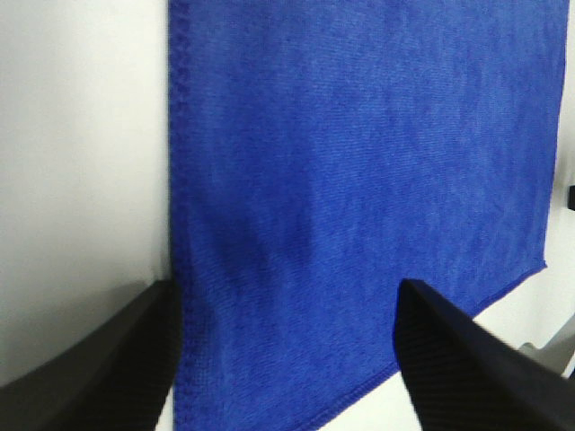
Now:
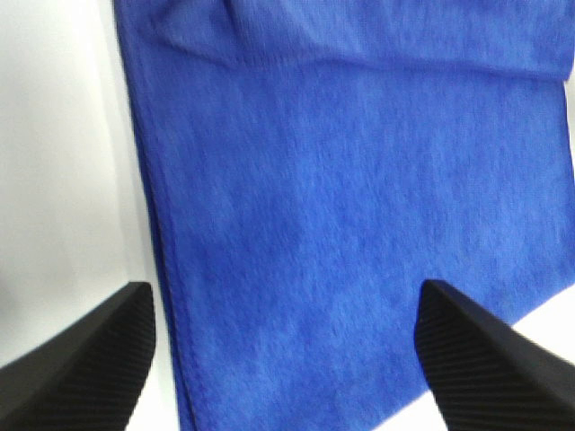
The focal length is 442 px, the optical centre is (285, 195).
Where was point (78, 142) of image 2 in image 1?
out of view
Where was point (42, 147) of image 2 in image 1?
out of view
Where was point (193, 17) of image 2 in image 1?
out of view
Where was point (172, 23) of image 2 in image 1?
out of view
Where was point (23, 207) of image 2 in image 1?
out of view
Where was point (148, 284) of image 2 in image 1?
on the gripper
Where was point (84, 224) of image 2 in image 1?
out of view
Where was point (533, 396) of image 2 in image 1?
on the gripper
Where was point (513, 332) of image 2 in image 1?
on the gripper
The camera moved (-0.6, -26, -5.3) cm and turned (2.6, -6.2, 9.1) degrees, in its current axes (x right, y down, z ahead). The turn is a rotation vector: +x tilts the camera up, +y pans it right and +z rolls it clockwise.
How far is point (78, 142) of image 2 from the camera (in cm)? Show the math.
Same point in image 1: out of view, so can't triangulate
Depth ≈ 14.0 cm
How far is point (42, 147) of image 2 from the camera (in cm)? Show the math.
Same point in image 1: out of view, so can't triangulate
Depth ≈ 13.4 cm
